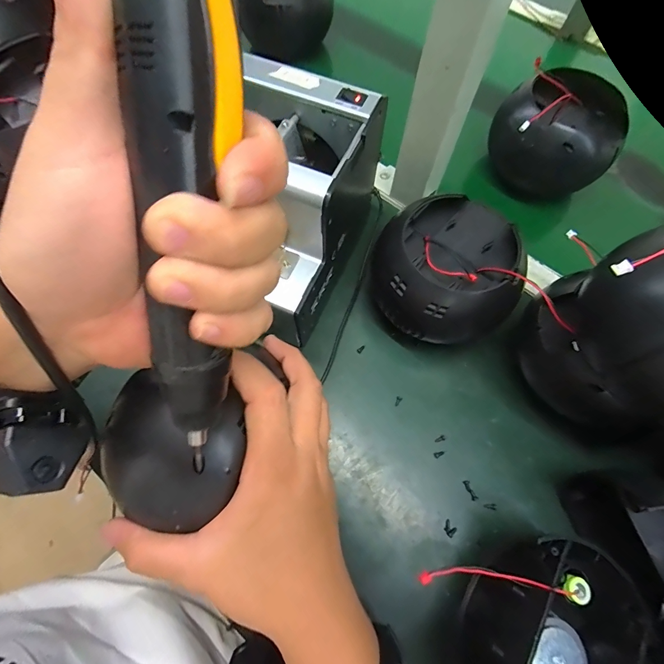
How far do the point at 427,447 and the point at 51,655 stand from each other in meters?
0.28

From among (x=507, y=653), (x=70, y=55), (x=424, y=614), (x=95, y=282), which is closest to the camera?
(x=70, y=55)

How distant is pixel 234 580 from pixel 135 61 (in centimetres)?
21.9

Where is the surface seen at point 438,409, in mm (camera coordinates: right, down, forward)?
(98, 71, 325)

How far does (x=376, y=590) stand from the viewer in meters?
0.27

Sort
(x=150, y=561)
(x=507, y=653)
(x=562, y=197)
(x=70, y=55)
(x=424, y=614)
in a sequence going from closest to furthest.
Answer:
(x=70, y=55) → (x=150, y=561) → (x=507, y=653) → (x=424, y=614) → (x=562, y=197)

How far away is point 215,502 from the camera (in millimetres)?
193

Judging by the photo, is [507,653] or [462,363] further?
[462,363]

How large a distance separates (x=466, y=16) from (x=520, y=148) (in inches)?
6.91

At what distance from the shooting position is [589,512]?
0.27m

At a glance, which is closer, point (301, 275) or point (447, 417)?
point (301, 275)

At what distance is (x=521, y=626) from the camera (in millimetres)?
235

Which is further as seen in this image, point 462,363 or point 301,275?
point 462,363

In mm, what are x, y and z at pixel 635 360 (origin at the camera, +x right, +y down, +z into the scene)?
(165, 15, 192)

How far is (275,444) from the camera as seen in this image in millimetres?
192

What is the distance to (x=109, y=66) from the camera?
4.16 inches

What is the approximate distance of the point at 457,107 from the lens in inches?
11.35

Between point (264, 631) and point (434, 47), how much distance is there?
1.258 ft

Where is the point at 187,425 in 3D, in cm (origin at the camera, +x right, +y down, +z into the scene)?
(-6.4, 4.2, 15.7)

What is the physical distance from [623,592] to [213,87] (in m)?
0.34

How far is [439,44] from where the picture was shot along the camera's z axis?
255 millimetres

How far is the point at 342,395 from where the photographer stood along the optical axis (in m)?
0.33

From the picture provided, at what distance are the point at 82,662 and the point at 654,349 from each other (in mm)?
362
